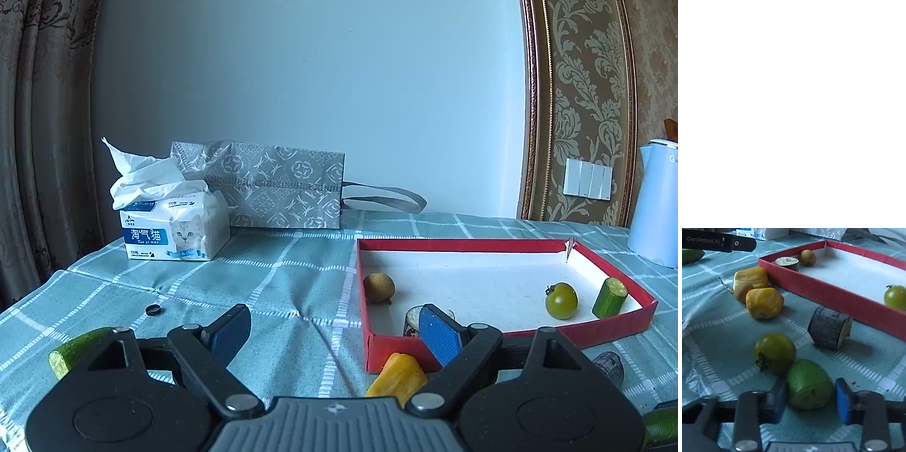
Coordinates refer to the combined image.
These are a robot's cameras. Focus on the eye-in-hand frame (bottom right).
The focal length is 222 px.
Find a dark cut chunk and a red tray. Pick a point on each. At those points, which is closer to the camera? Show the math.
Dark cut chunk: at (830, 328), depth ≈ 19.6 cm
Red tray: at (878, 308), depth ≈ 22.4 cm
Compare the depths: 19.6 < 22.4
Closer: dark cut chunk
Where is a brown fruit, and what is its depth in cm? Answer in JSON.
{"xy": [808, 257], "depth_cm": 37.3}
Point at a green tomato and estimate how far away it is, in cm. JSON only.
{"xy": [897, 297], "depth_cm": 26.0}
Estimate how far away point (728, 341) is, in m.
0.21
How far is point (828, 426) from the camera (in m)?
0.14
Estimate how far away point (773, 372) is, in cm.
17.4
